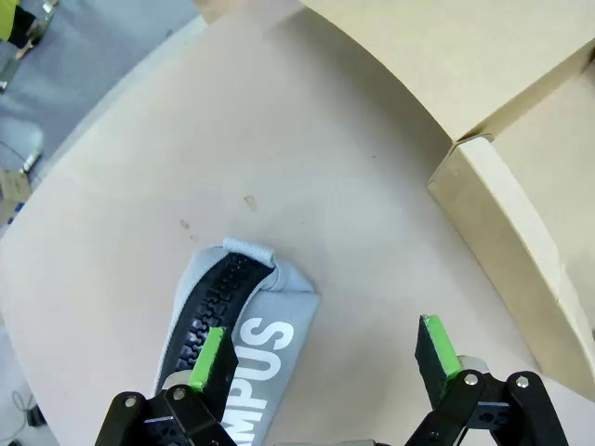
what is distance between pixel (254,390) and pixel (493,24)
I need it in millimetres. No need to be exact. 287 millimeters.
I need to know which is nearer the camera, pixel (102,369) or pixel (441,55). Pixel (441,55).
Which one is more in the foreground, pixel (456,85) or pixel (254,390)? Pixel (456,85).
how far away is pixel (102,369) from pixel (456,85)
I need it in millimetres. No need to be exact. 364 millimeters.
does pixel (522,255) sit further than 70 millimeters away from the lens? Yes.
